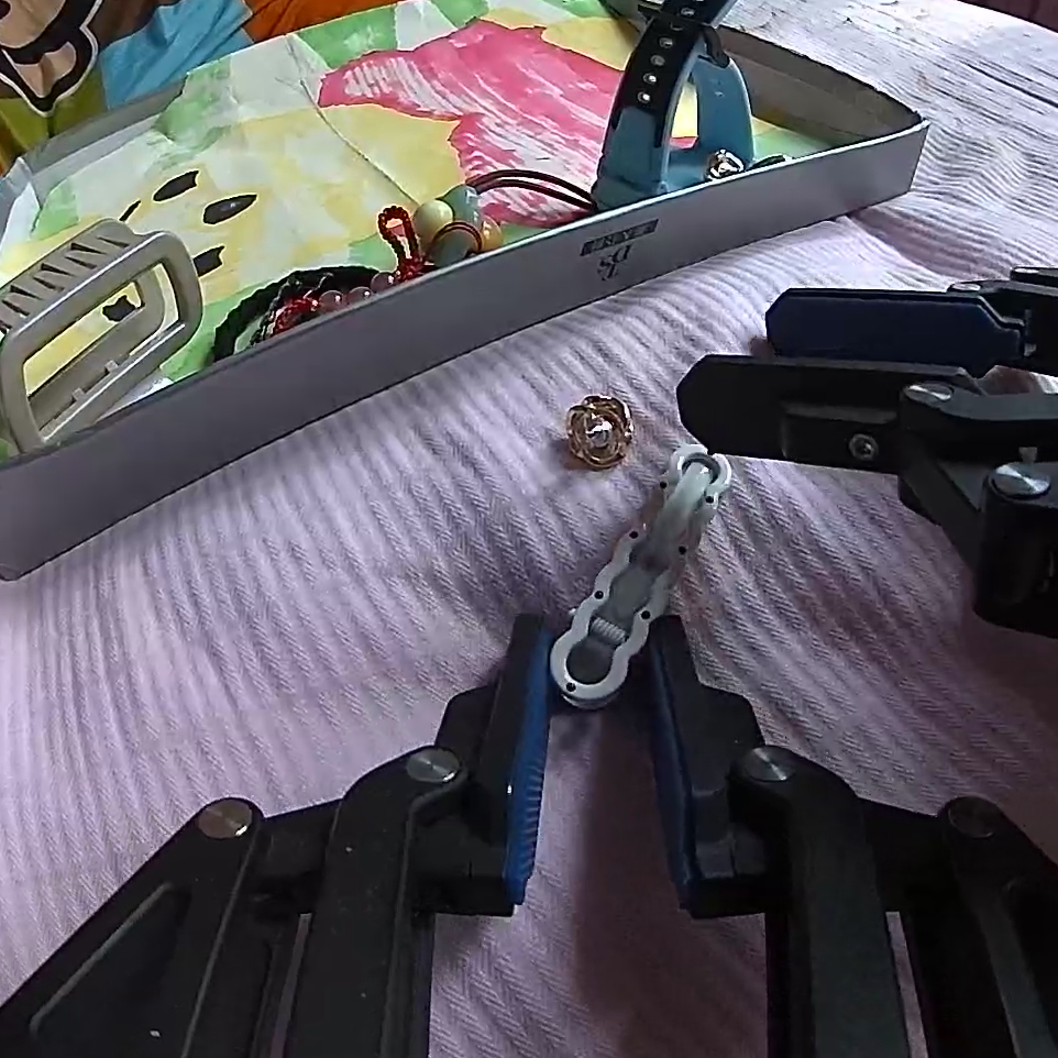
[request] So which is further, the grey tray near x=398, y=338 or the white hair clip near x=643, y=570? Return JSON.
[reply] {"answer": "grey tray"}
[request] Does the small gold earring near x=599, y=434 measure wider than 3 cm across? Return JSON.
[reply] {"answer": false}
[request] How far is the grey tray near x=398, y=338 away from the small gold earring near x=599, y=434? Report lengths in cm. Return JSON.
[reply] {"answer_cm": 5.0}
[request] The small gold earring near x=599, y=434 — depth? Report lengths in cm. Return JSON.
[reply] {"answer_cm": 13.9}
